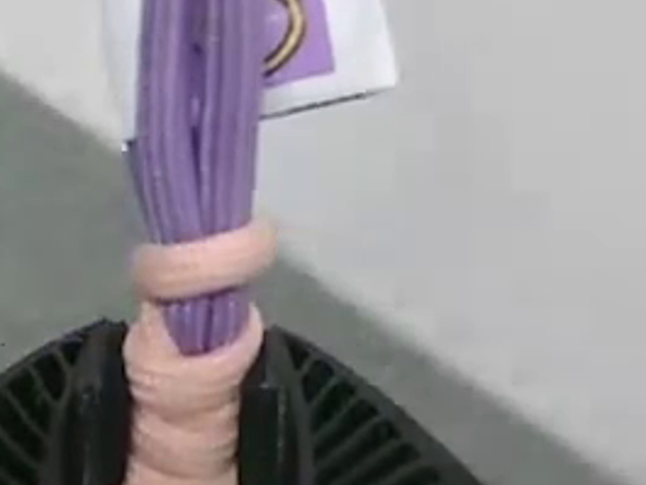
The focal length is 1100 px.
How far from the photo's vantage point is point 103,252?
0.52 m

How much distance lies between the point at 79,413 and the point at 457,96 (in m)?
0.41

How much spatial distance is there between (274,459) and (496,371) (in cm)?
51.3

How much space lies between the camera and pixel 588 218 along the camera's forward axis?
544 mm

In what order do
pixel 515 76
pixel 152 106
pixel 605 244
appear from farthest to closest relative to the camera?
pixel 605 244 > pixel 515 76 > pixel 152 106

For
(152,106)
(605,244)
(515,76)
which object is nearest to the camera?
(152,106)

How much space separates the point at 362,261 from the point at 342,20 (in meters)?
0.47

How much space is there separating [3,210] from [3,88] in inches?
2.99

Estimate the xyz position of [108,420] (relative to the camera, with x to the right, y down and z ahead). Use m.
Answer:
(-0.023, 0.019, 0.117)

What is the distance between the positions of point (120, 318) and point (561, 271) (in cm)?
22.4

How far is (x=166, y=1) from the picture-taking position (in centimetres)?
10.6

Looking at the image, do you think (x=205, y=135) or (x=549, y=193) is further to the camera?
(x=549, y=193)

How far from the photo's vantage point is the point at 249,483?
12.4 cm

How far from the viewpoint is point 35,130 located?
1.773 feet

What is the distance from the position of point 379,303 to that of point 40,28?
0.23 metres

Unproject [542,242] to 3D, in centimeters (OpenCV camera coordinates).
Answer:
(11.0, 0.0, 56.0)

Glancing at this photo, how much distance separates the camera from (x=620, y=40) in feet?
1.57

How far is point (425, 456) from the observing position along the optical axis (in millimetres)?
106

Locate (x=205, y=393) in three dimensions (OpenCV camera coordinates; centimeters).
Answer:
(-1.3, 1.6, 12.0)

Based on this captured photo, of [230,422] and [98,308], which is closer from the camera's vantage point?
[230,422]

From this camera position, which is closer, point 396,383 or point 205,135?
point 205,135

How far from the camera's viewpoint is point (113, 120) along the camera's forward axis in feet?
1.83

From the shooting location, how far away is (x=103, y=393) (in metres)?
0.12
